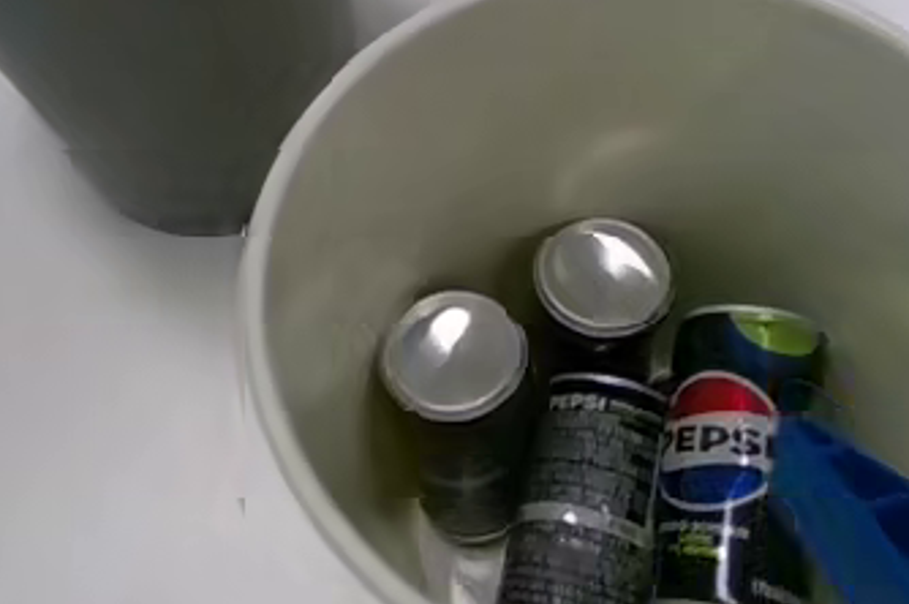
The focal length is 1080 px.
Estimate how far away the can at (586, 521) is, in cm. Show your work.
Real span ≈ 4.3 cm
Edges: (521, 508), (649, 534)
Span in pixels = sqrt((649 - 521)^2 + (534 - 508)^2) = 131 px
Distance from the camera = focal length * real span / span in pixels = 1080 * 4.3 / 131 = 35.5 cm
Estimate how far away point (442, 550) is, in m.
0.425
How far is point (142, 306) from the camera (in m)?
0.534
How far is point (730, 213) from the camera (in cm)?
37.8
